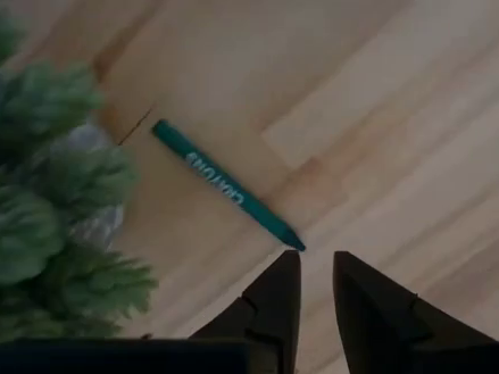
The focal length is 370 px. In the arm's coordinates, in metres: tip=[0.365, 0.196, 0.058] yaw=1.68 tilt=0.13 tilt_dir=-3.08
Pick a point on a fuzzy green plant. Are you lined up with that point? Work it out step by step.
Fuzzy green plant: pixel (1, 216)
Going straight down, the gripper lands at: (309, 216)
Gap right in the picture ≈ -0.066 m
Gap up in the picture ≈ 0.025 m
Picture right, in the arm's axes = (cos(yaw), sin(yaw)) = (cos(1.68), sin(1.68)) = (-0.109, 0.994)
Picture up, in the arm's axes = (-sin(yaw), cos(yaw)) = (-0.994, -0.109)
Move = gap right × picture right + gap up × picture up = -0.066 × (-0.109, 0.994) + 0.025 × (-0.994, -0.109) = (-0.018, -0.068) m
Target = tip + move = (0.365, 0.196) + (-0.018, -0.068) = (0.347, 0.128) m
Distance to move = √((-0.018)² + (-0.068)²) = 0.070 m
Lined up (within 0.02 m)? 0.070 ≥ 0.02, so no
